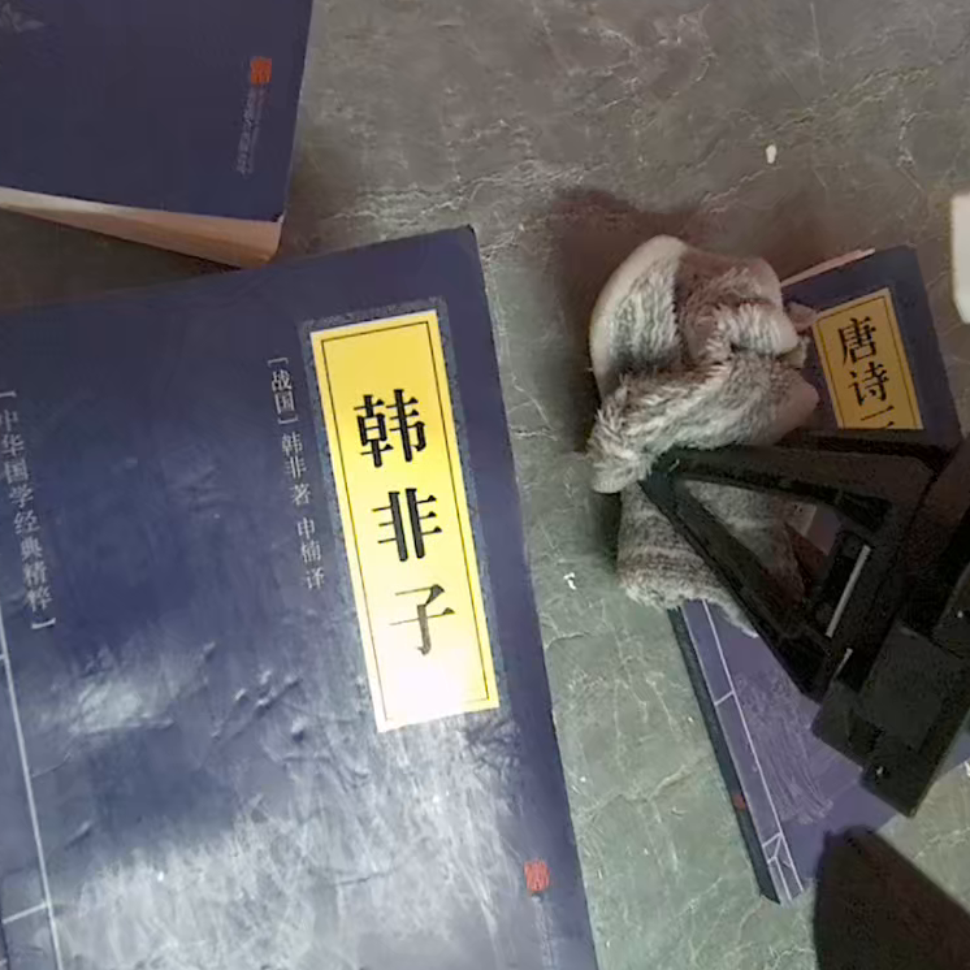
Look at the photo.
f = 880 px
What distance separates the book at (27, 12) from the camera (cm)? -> 22.4 cm, roughly.
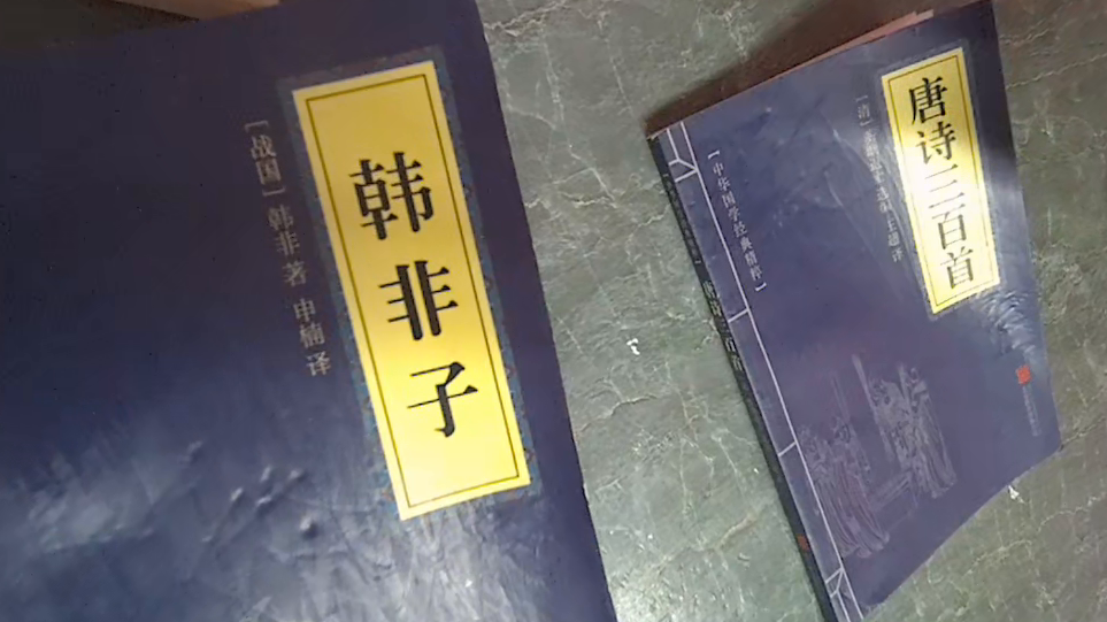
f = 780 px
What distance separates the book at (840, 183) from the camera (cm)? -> 28.8 cm, roughly.
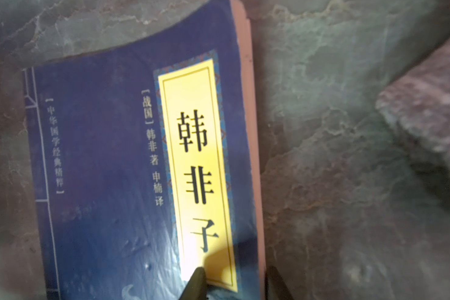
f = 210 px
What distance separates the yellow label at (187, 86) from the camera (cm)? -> 8.9 cm, roughly.
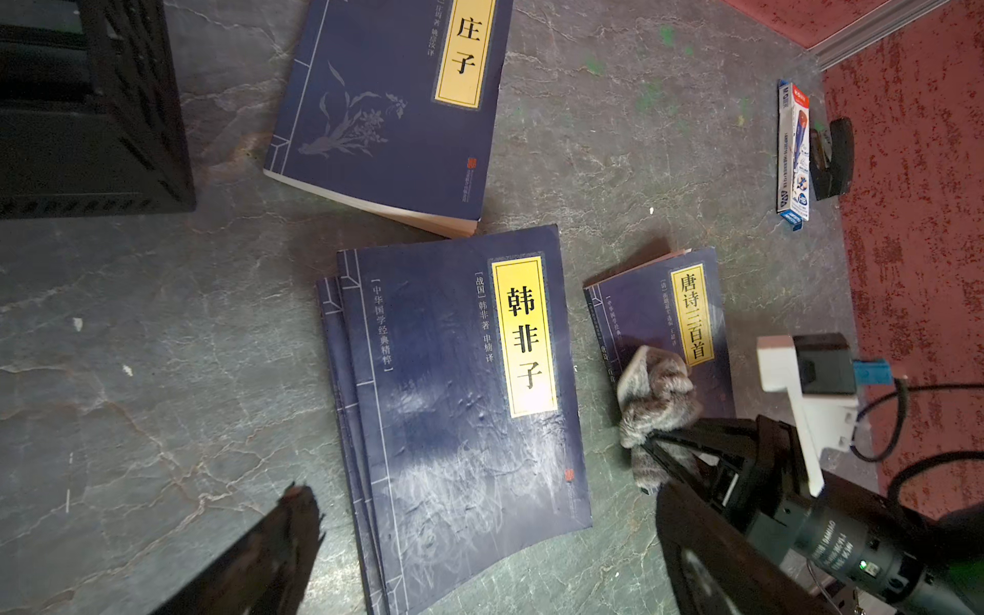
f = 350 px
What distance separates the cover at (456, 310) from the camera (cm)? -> 20.4 cm, roughly.
